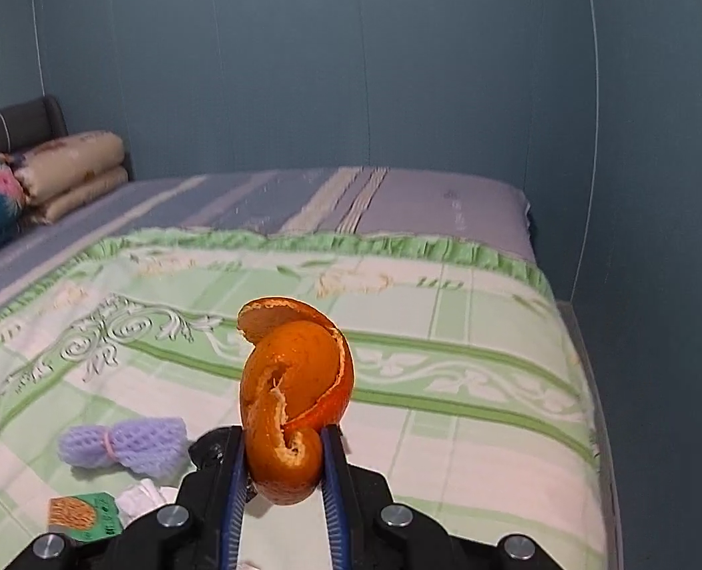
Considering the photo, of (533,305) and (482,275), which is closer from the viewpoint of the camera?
(533,305)

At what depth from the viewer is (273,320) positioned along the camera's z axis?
143 mm

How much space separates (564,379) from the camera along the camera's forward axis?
1.302ft

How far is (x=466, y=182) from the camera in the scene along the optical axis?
4.264 feet

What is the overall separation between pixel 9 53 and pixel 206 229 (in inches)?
78.52

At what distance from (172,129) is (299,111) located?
63.1cm

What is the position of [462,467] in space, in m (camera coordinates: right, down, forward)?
(0.092, 0.138, 0.289)

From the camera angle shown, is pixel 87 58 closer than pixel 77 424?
No

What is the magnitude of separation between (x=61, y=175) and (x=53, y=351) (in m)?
1.281

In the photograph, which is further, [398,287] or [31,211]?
[31,211]

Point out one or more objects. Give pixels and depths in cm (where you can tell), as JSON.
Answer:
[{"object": "green snack wrapper", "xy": [82, 513], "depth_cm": 22.7}, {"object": "curled orange peel", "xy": [295, 393], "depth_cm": 10.8}, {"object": "purple foam net", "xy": [125, 447]}, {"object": "black bag", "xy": [205, 453]}]

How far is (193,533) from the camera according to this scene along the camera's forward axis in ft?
0.212

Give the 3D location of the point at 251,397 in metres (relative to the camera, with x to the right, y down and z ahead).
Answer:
(-0.027, 0.031, 0.107)

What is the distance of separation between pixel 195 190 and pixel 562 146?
1367 millimetres

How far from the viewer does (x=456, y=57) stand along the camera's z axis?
1.260m

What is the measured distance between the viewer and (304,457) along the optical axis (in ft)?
0.304

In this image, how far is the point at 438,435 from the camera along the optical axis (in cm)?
32.2

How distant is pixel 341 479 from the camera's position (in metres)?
0.088
